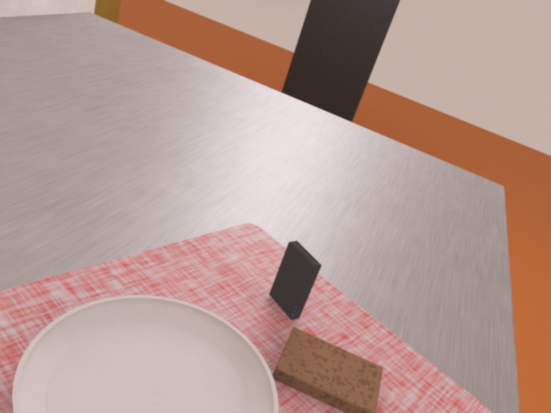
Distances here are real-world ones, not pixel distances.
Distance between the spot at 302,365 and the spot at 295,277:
65 millimeters
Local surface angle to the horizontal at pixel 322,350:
0°
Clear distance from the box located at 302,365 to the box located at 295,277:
16 millimeters
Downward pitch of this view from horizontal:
27°
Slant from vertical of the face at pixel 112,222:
90°
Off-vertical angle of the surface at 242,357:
64°
